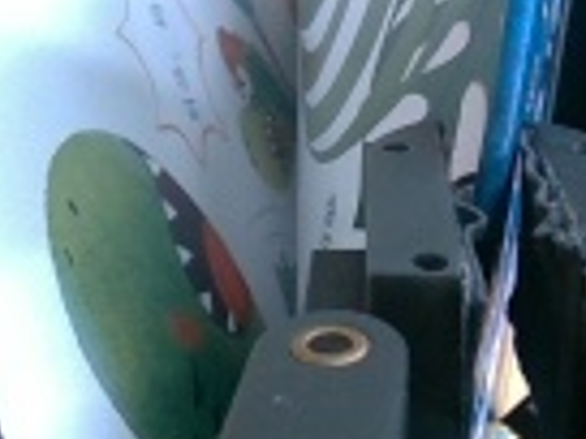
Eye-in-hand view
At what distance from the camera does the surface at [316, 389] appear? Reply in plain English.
2.7 in from the camera.
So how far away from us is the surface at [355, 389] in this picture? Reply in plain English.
About 2.7 in from the camera.
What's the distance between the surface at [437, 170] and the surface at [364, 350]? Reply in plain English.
Close to 1.5 in.
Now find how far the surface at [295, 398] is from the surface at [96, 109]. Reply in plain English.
Straight line: 4.9 in.
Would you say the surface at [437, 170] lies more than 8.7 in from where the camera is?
No.
